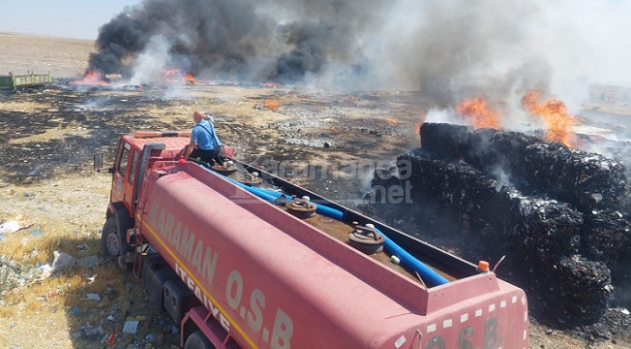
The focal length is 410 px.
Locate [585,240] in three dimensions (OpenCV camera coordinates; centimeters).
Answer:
(481, 118, 729)

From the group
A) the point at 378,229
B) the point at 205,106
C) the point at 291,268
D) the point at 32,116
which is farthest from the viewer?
the point at 205,106

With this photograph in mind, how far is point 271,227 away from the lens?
4.14m

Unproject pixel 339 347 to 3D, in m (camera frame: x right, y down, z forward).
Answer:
(0.16, 1.15, 2.73)

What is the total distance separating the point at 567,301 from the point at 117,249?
25.1ft

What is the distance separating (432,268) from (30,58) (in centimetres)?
7389

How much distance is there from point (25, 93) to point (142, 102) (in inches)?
363

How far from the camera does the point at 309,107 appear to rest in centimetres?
3119

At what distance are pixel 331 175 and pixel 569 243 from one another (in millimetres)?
7927

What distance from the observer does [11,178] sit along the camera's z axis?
40.6 feet

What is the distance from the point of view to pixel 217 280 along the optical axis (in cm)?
410

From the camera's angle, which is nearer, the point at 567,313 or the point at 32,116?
the point at 567,313

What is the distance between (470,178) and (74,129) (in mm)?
17961

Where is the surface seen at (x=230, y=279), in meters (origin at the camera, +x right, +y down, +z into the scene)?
(-0.81, 1.00, 3.91)

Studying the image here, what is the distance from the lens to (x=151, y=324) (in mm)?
6074

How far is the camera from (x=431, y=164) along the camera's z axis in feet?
33.9

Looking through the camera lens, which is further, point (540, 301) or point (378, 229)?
point (540, 301)

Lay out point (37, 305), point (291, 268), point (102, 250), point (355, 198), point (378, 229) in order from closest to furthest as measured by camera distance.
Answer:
point (291, 268)
point (378, 229)
point (37, 305)
point (102, 250)
point (355, 198)

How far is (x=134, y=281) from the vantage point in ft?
23.1

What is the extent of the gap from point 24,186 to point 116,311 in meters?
7.85

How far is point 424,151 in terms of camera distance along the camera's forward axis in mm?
11438

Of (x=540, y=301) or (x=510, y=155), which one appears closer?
(x=540, y=301)

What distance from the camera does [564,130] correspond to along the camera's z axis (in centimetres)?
1130
